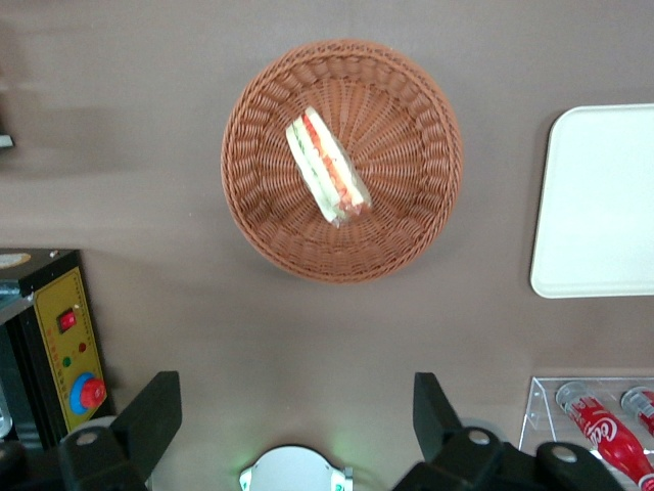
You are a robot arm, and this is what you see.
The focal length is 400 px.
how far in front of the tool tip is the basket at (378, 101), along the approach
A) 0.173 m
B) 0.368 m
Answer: B
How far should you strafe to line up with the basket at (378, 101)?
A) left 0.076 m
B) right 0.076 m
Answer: B
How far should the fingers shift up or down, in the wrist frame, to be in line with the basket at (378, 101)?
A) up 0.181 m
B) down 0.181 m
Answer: A
